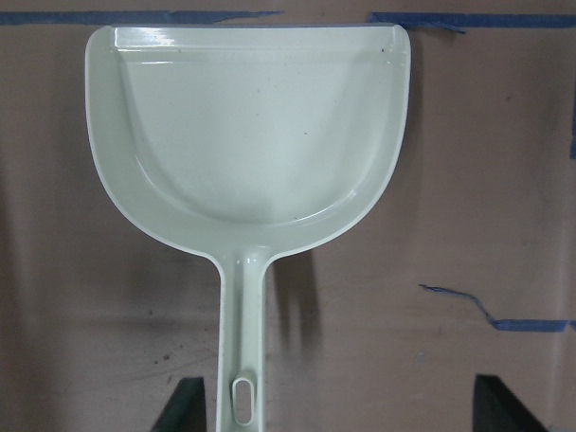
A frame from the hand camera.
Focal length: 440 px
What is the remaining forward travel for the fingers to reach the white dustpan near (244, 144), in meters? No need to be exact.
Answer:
0.20
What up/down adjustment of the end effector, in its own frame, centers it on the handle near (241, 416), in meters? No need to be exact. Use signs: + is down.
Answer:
+0.08
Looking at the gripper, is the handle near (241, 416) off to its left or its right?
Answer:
left
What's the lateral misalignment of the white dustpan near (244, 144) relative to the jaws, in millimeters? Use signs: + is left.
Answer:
+60
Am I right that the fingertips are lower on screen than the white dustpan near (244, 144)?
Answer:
yes
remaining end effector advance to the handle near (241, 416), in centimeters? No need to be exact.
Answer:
12
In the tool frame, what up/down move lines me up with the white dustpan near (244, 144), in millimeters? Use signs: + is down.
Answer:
-102
